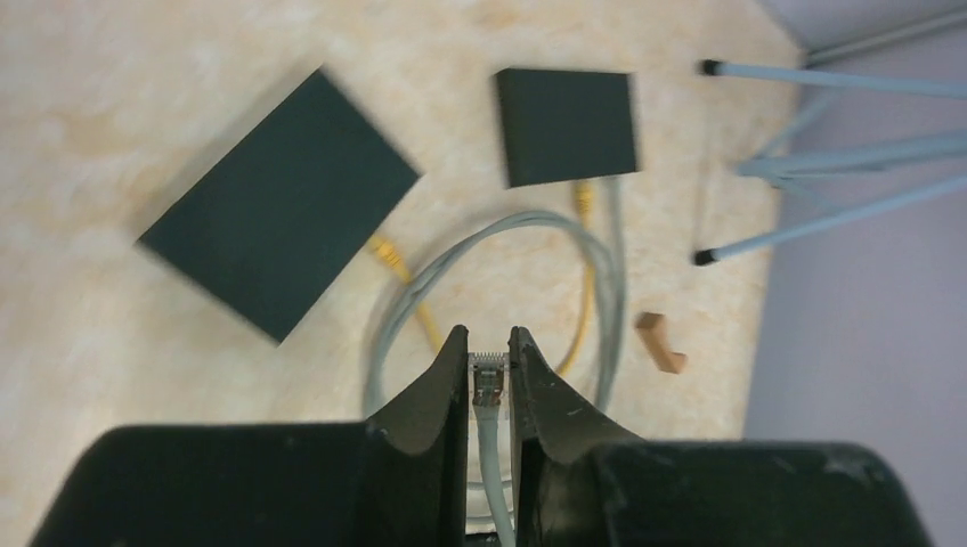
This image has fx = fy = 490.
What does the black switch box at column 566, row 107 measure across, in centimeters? ~9.3 cm
